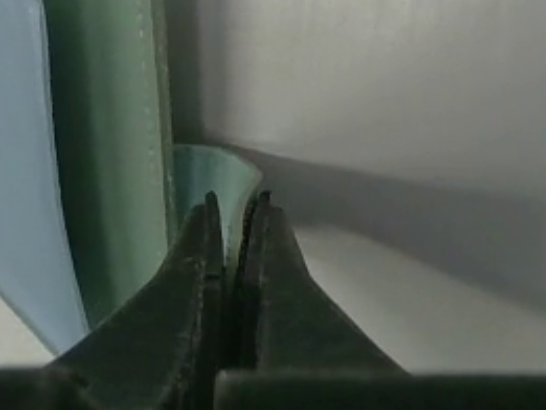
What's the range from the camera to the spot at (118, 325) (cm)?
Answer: Approx. 9.4 cm.
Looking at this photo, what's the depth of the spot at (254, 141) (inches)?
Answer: Approx. 6.1 in.
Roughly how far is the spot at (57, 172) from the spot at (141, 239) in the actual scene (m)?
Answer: Approx. 0.021 m.
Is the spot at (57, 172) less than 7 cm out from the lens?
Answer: No.
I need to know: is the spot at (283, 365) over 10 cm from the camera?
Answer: No.
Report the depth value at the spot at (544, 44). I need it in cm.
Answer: Approx. 11.8 cm.
